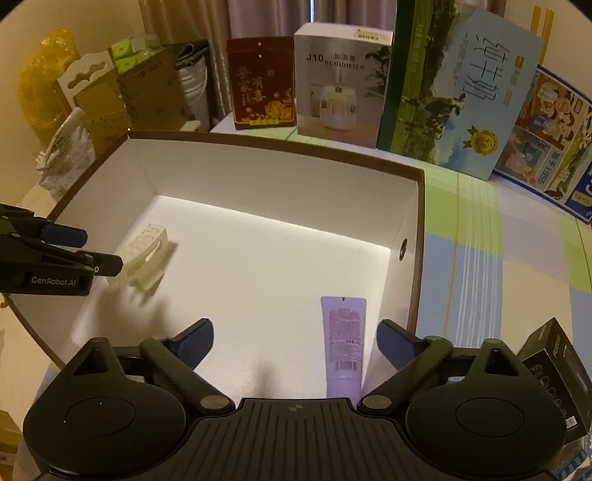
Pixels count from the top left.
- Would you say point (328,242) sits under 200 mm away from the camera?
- No
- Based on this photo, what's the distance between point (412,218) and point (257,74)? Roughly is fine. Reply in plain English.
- My estimate is 336 mm.
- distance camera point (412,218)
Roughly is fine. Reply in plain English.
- It's roughly 211 mm from the lens.
